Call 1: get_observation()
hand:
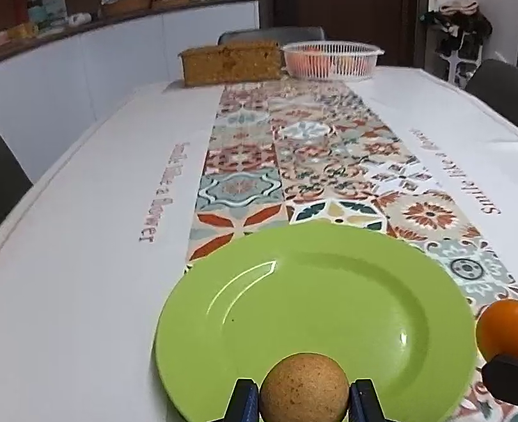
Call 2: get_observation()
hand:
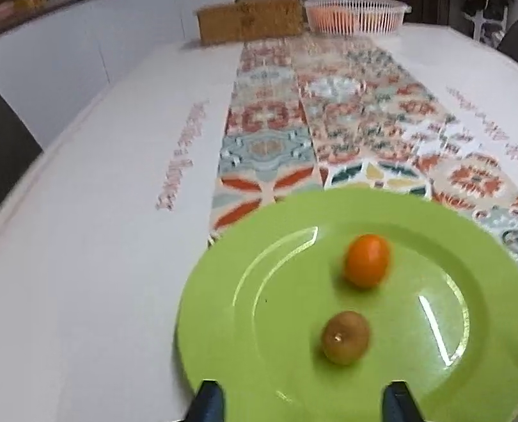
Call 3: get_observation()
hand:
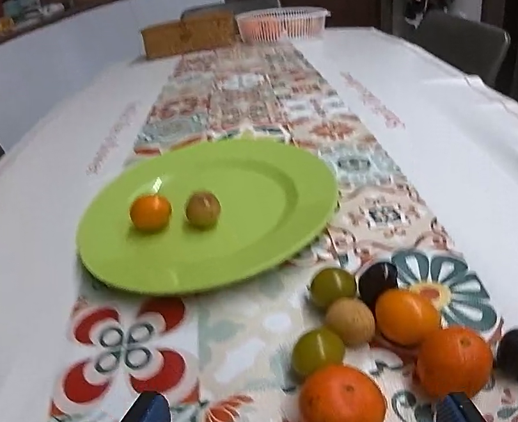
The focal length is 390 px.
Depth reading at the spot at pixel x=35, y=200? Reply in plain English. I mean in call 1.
I'd estimate 52.1 centimetres.
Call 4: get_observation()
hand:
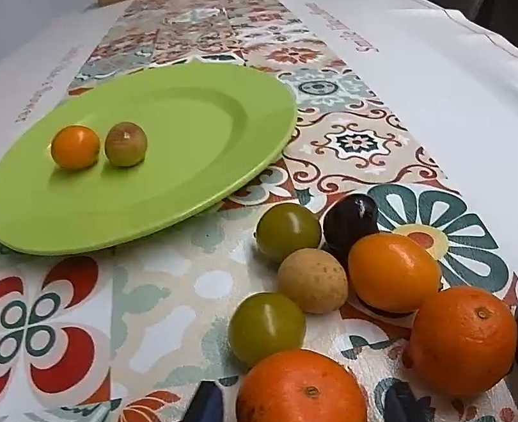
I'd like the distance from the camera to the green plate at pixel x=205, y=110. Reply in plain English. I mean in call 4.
Maybe 28.1 centimetres.
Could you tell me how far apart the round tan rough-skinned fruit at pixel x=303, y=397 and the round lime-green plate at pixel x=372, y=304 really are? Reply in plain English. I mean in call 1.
approx 18.8 centimetres
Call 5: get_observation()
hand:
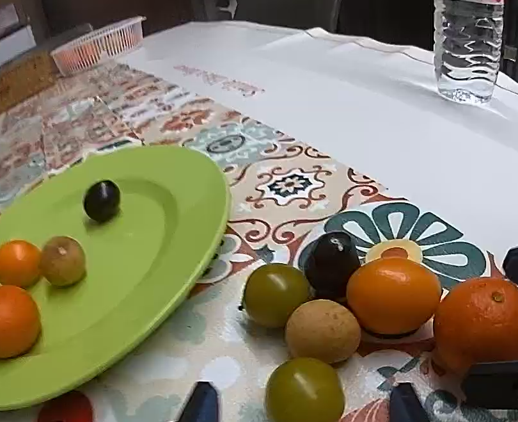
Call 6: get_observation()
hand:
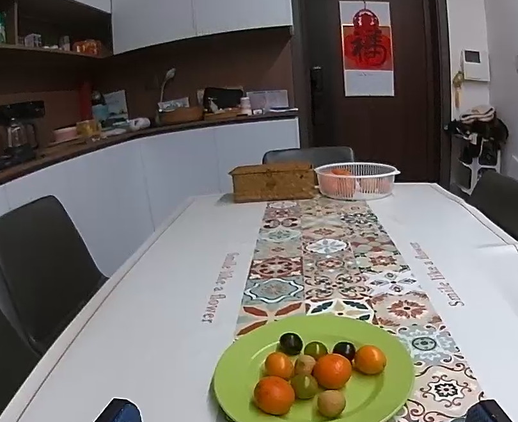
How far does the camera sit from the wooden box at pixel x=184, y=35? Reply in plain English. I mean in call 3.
I'd say 100.1 centimetres.
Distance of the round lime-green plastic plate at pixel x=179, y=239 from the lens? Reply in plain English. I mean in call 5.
It's roughly 20.2 centimetres from the lens.
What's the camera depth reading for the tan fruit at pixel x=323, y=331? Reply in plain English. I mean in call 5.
Looks like 13.2 centimetres.
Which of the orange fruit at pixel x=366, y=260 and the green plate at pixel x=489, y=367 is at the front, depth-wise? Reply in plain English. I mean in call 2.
That would be the green plate.
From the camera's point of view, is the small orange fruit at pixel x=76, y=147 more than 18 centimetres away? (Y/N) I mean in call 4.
Y
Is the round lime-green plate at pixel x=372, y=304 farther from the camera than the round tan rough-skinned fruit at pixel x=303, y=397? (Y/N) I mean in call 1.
Y
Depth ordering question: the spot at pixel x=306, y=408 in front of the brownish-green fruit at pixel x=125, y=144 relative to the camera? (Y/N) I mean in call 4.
Y
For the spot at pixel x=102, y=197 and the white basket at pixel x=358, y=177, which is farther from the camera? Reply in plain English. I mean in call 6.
I'd go with the spot at pixel x=102, y=197.
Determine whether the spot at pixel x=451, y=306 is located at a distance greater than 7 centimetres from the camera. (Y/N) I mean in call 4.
Y
